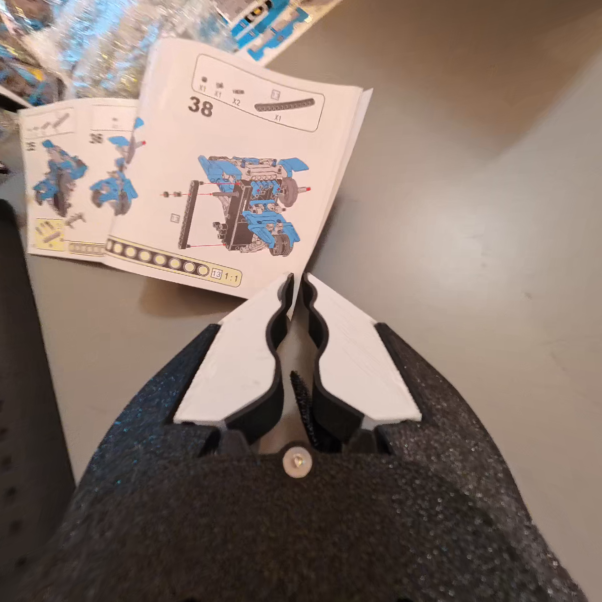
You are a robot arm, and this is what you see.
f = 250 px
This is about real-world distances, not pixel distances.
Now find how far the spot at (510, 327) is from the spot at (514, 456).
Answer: 0.064 m
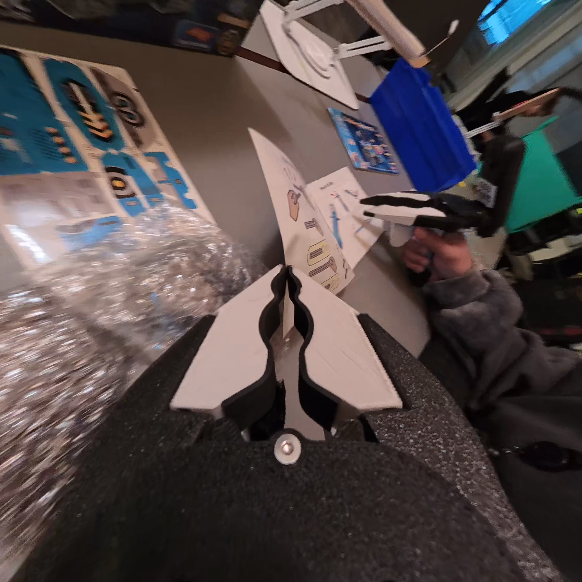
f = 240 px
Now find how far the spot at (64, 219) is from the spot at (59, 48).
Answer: 0.153 m
